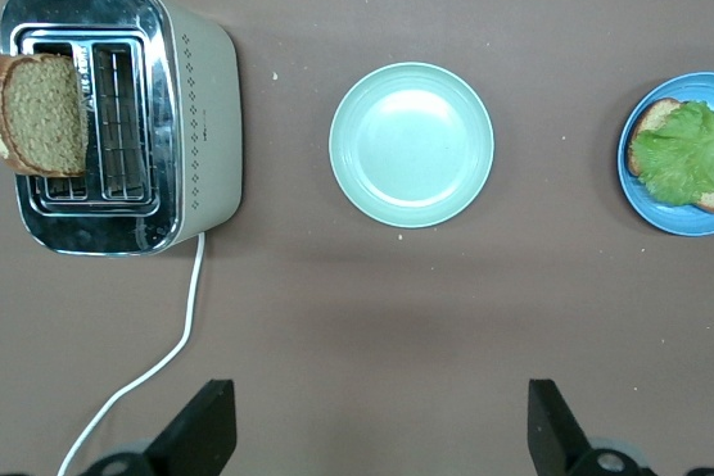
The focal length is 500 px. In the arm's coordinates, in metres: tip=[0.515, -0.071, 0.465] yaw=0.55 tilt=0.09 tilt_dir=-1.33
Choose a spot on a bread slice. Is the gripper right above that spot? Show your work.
Bread slice: pixel (44, 139)
Where the gripper would land: (417, 188)
Error right in the image ≈ -0.318 m
Error up in the image ≈ 0.076 m
Image right, in the arm's axes = (cos(yaw), sin(yaw)) = (cos(0.55), sin(0.55)) = (0.853, 0.523)
Image up, in the arm's axes = (-sin(yaw), cos(yaw)) = (-0.523, 0.853)
Move = error right × image right + error up × image up = -0.318 × (0.853, 0.523) + 0.076 × (-0.523, 0.853) = (-0.311, -0.101) m
Goal = tip + move = (0.515, -0.071) + (-0.311, -0.101) = (0.204, -0.172) m
Length of the move = √((-0.311)² + (-0.101)²) = 0.327 m
Lined up (within 0.02 m)? 0.327 ≥ 0.02, so no
